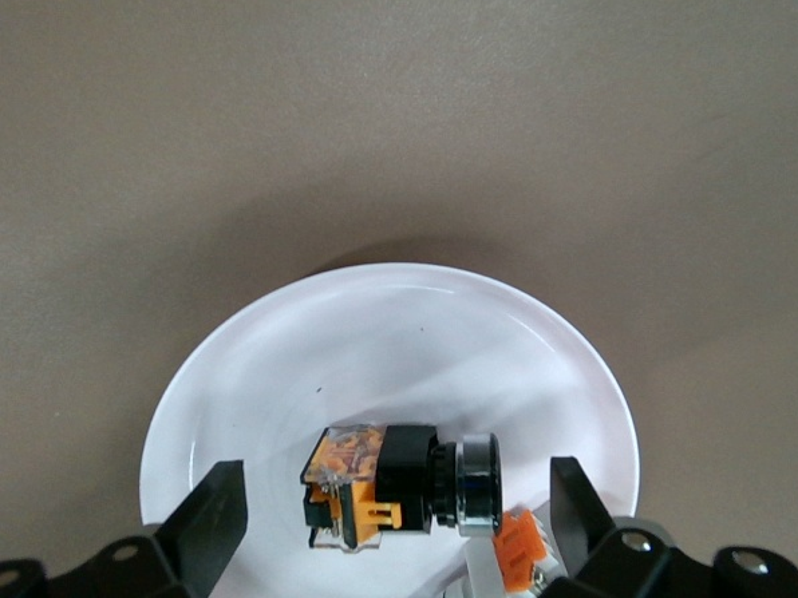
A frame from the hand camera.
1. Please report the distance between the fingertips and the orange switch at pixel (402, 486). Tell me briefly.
The separation between the fingertips and the orange switch at pixel (402, 486) measures 0.013 metres.
